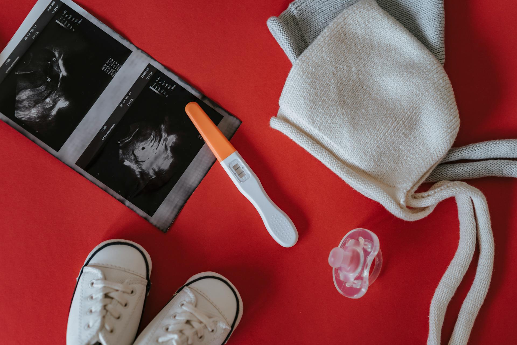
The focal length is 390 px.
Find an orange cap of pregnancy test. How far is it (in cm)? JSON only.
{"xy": [209, 132], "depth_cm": 30.9}
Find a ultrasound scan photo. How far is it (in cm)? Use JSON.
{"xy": [150, 145], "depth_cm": 31.3}
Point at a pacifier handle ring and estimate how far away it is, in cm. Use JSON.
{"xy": [376, 268], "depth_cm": 31.2}
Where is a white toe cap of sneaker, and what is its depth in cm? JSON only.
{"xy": [122, 258], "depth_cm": 30.2}
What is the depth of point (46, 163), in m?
0.31
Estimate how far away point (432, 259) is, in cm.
31.5
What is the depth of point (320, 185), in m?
0.32
